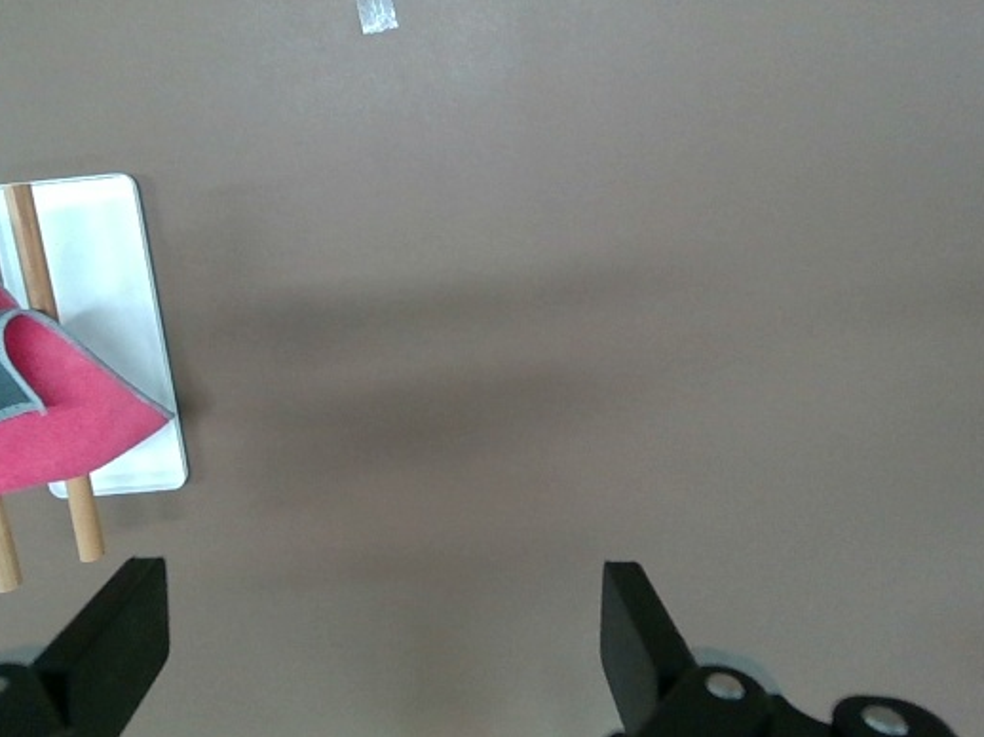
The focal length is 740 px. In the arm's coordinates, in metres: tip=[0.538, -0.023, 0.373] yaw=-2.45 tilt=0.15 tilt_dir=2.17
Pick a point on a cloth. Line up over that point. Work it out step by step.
Cloth: pixel (21, 403)
Going straight down, the gripper lands at: (428, 257)
Offset right in the picture ≈ -0.233 m
Offset up in the picture ≈ -0.057 m
Picture right, in the arm's axes = (cos(yaw), sin(yaw)) = (cos(-2.45), sin(-2.45)) = (-0.770, -0.638)
Picture up, in the arm's axes = (-sin(yaw), cos(yaw)) = (0.638, -0.770)
Move = offset right * picture right + offset up * picture up = -0.233 * (-0.770, -0.638) + (-0.057) * (0.638, -0.770) = (0.143, 0.193) m
New position = tip + move = (0.538, -0.023) + (0.143, 0.193) = (0.681, 0.170) m
Length of the move = sqrt(0.143^2 + 0.193^2) = 0.240 m
Lined up already (within 0.02 m)? 0.240 >= 0.02, so no
